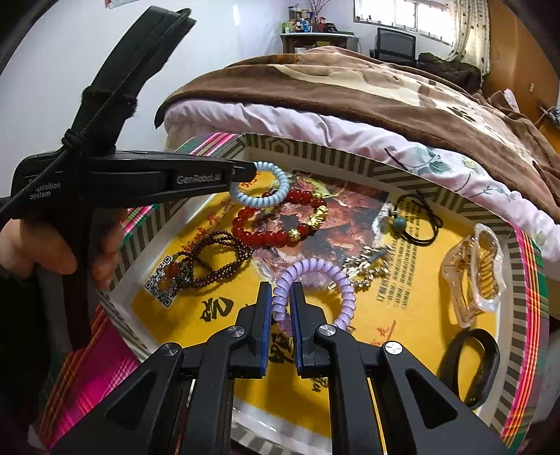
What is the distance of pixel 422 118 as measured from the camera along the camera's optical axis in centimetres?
42.3

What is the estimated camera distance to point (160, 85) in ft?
3.052

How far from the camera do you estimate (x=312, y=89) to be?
1.692 ft

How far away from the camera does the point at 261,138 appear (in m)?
0.226

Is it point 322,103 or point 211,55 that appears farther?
point 211,55

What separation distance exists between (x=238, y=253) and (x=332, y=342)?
0.112 meters

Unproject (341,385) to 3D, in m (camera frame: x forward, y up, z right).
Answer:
(0.050, -0.044, 0.018)

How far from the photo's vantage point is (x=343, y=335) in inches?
2.86

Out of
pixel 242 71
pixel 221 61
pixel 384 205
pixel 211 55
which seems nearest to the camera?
pixel 384 205

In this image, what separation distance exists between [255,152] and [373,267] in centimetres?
18.3

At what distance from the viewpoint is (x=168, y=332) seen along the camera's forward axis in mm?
133

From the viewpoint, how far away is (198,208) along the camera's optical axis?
208mm

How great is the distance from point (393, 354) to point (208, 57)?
5.788 feet

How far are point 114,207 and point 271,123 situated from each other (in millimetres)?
446

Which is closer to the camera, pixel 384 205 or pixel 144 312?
pixel 144 312

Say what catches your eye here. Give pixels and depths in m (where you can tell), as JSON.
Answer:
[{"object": "red bead bracelet", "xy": [280, 219]}, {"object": "black band", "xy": [469, 364]}, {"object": "dark bead strand", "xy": [214, 261]}, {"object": "black cord pendant", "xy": [415, 219]}, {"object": "purple coil", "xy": [317, 280], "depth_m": 0.148}, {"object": "gold chain", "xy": [364, 268]}]

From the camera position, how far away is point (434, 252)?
5.90 inches

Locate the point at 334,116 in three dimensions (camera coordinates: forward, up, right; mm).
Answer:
(422, 267, 125)
